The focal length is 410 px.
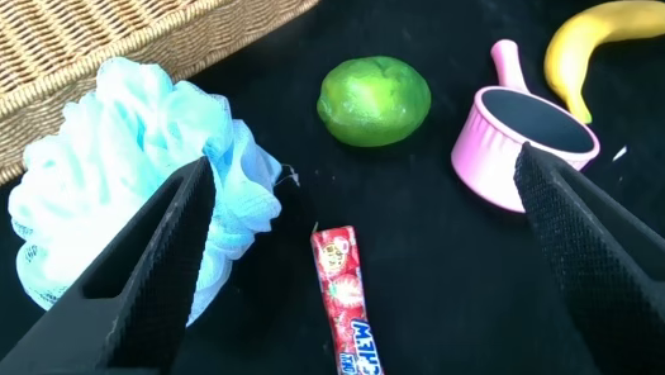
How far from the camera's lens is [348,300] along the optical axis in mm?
266

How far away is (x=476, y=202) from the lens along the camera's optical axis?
0.319 metres

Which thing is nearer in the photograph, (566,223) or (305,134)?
(566,223)

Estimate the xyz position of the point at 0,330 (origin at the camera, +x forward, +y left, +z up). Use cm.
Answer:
(24.5, 20.0, -8.6)

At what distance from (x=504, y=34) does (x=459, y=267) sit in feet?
0.732

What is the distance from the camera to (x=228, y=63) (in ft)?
1.052

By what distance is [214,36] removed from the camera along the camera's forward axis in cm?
29.1

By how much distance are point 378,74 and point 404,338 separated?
0.180 m

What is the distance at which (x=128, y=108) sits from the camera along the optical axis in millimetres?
189

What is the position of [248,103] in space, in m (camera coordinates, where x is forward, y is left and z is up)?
(0.314, 0.064, 0.065)

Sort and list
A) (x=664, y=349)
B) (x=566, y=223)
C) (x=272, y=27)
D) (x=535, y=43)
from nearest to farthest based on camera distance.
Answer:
(x=664, y=349), (x=566, y=223), (x=272, y=27), (x=535, y=43)

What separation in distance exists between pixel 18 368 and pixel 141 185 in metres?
0.123

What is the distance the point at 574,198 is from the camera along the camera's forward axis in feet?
0.312

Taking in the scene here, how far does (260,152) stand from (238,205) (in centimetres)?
6.6

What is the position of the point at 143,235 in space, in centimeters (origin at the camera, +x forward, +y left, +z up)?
(8.9, 4.1, -1.0)

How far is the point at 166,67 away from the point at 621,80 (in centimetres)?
40.2

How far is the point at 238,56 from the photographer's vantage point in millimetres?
324

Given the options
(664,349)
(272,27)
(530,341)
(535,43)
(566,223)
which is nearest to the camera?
(664,349)

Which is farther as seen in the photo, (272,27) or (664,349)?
(272,27)

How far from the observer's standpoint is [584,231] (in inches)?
3.54

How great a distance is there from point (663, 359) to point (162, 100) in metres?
0.201

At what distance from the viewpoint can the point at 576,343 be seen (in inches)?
11.72

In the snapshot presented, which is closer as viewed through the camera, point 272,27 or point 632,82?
point 272,27
